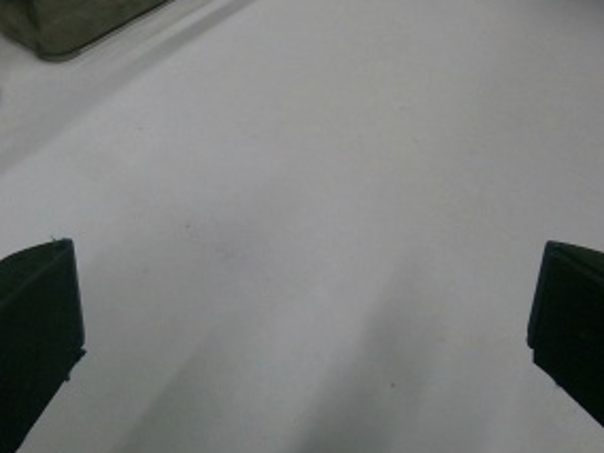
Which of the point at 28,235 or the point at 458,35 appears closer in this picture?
the point at 28,235

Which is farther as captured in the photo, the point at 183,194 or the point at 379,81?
the point at 379,81

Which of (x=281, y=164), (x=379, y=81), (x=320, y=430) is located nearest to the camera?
(x=320, y=430)

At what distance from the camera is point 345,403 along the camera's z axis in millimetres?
131

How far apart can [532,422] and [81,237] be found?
148mm

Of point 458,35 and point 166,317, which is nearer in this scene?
point 166,317

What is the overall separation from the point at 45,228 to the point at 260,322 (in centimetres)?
7.7

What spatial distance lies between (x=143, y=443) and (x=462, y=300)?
0.108 metres

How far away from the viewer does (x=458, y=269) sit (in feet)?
0.545

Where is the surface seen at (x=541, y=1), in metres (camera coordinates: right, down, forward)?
(0.153, -0.146, 0.309)

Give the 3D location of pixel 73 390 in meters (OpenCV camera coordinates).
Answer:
(-0.061, 0.044, 0.118)

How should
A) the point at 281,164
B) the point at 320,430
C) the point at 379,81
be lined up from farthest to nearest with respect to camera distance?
the point at 379,81, the point at 281,164, the point at 320,430

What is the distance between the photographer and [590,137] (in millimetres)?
227

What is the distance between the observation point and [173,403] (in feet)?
0.397

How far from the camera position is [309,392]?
0.130m

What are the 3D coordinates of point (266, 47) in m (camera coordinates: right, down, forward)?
(-0.018, -0.088, 0.225)

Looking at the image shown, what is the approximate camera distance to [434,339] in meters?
0.148

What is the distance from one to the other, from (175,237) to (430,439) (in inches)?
3.84

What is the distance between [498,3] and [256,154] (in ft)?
0.700

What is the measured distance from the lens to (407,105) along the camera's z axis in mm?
217

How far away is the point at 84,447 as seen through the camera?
111mm

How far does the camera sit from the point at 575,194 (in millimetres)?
201

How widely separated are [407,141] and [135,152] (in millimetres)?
113
